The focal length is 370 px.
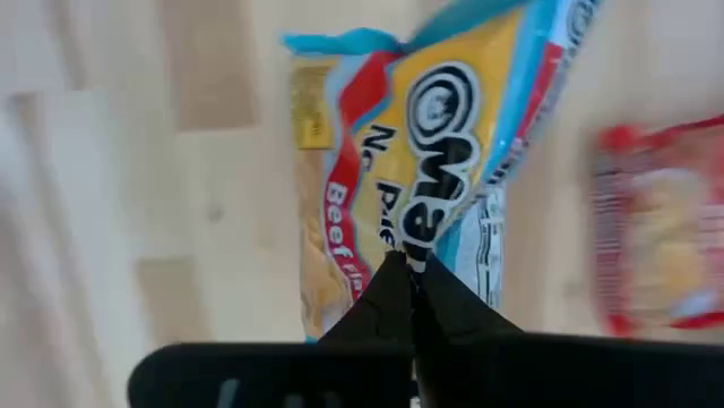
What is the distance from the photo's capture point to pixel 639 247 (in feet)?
0.658

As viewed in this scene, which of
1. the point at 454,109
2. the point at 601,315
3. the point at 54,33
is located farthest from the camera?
the point at 601,315

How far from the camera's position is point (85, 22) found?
0.188m

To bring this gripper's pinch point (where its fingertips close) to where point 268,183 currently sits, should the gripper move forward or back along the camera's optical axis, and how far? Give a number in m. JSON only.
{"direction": "forward", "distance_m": 0.104}

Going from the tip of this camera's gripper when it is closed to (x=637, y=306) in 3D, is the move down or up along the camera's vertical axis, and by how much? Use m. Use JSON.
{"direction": "down", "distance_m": 0.039}

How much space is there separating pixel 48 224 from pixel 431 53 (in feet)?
0.803

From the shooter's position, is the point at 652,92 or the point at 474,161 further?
the point at 652,92

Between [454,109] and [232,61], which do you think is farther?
[232,61]

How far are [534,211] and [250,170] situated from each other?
0.172 m

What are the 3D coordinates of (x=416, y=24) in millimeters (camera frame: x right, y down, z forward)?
(26, -97, 195)

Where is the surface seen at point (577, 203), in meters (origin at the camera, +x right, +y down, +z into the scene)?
(0.129, -0.001, 0.223)

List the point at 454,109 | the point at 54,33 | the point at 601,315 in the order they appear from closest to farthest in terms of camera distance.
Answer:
the point at 454,109 → the point at 54,33 → the point at 601,315

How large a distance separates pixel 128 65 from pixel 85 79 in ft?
0.083

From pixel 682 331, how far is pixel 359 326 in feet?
0.957

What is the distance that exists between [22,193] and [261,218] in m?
0.138

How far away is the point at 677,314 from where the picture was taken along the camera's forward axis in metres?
0.207

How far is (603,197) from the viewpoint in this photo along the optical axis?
211 millimetres

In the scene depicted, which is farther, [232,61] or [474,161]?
[232,61]

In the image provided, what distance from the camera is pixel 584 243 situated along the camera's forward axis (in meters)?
0.230

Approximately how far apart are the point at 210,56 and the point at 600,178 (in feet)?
0.750

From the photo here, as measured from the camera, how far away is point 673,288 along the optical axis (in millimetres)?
203

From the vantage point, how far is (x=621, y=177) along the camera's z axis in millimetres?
198

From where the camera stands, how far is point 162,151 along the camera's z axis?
0.677ft

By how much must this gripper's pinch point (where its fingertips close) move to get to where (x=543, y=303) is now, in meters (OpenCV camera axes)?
(0.106, 0.046, 0.131)

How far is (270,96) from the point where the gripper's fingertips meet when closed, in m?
0.137

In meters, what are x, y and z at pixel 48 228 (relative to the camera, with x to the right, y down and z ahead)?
(-0.191, 0.013, 0.215)

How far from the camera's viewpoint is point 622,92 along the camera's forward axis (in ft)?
0.679
